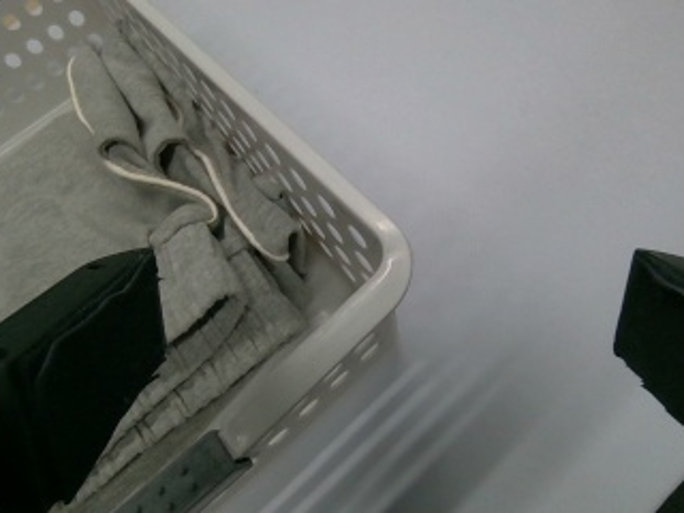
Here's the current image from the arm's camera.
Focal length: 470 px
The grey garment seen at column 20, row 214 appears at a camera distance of twenty-five centimetres.
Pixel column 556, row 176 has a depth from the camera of twenty-one centimetres.
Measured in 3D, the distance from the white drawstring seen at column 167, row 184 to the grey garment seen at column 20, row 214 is eleven centimetres.
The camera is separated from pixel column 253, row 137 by seventeen centimetres.
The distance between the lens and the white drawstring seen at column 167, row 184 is nineteen centimetres.
